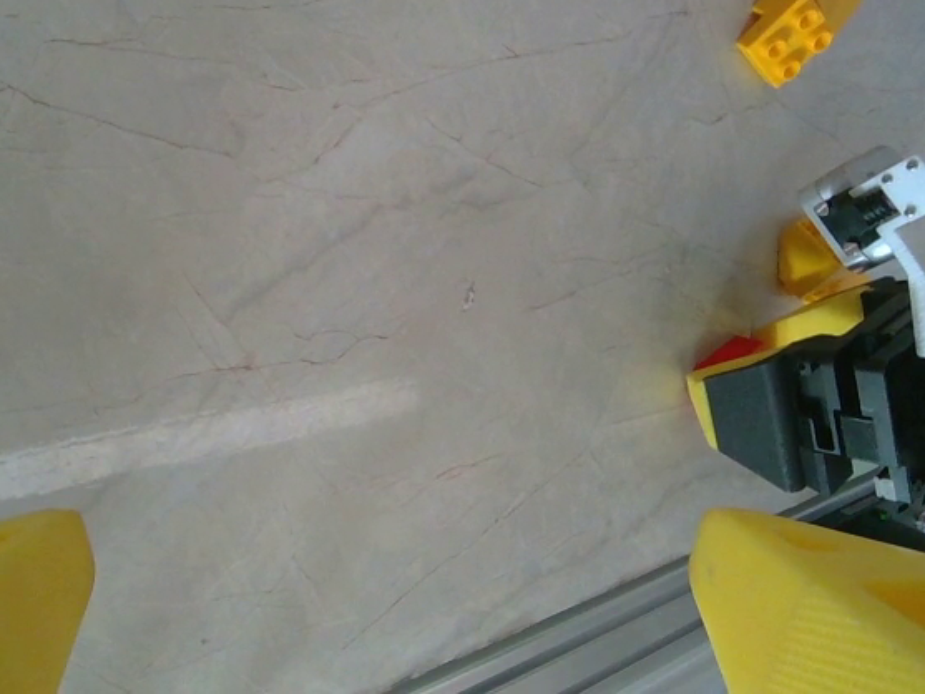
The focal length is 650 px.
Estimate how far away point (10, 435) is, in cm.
18.1
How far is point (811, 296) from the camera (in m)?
0.351
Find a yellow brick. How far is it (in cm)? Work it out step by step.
Pixel: (787, 30)
Edges: (756, 4), (807, 58)
Span in pixels = √((807 - 756)² + (58 - 4)²) = 74 px
Real span ≈ 3.4 cm
Depth = focal length · real span / span in pixels = 650 · 3.4 / 74 = 29.9 cm
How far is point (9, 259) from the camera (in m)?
0.172
